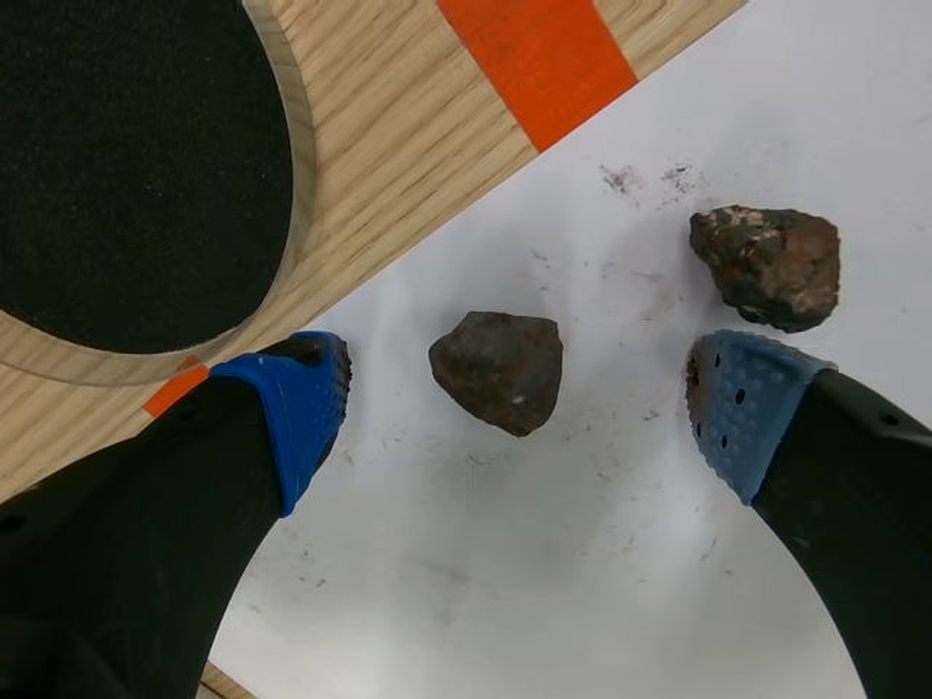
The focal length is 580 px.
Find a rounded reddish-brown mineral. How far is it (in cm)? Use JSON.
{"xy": [497, 373], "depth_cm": 9.9}
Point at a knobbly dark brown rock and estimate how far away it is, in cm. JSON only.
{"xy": [766, 261], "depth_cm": 8.7}
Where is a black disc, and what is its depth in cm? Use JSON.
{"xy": [131, 162], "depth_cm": 10.3}
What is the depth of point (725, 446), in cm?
10.8
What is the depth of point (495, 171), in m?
0.103
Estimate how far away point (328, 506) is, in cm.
13.7
